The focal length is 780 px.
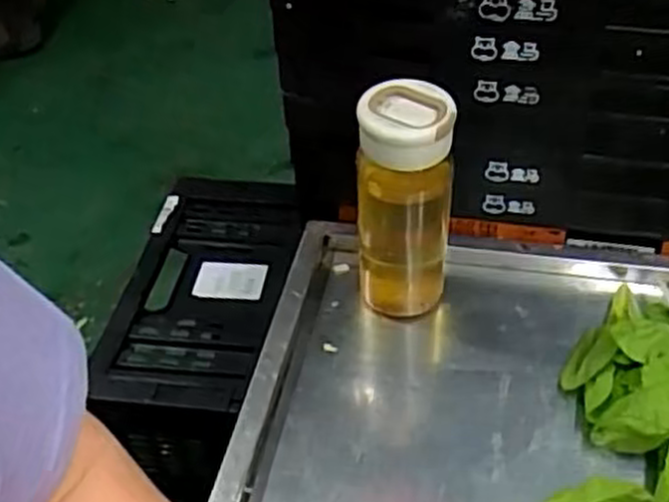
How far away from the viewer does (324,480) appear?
22.84 inches

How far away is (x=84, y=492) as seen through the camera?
1.186ft

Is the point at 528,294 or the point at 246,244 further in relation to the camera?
the point at 246,244

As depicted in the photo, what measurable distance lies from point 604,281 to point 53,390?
0.510m

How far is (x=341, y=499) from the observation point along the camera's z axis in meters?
0.570

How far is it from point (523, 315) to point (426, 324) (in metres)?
0.086

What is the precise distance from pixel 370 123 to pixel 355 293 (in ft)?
0.685

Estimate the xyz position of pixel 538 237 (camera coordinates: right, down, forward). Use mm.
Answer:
(188, -12, 708)

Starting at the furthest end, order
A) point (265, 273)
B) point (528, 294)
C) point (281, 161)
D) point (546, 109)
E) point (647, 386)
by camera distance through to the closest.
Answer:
point (281, 161) > point (265, 273) > point (528, 294) > point (546, 109) > point (647, 386)

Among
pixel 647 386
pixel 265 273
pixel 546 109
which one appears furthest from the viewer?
pixel 265 273

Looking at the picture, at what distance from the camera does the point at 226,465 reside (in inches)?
21.32

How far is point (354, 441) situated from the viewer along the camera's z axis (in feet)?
1.977

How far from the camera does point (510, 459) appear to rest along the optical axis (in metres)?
0.582

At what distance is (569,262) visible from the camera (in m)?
0.697

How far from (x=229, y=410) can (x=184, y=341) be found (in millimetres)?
130

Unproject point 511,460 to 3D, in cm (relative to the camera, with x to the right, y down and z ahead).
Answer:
(13.1, 15.5, 58.1)

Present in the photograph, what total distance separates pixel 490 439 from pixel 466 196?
0.214m

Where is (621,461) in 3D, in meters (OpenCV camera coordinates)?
(0.212, 0.155, 0.571)

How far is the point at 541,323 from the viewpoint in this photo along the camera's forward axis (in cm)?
66.9

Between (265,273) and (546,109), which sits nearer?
(546,109)

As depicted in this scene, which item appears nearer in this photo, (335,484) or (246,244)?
(335,484)

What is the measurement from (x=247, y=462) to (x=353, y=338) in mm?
146

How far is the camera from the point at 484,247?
70.4 cm
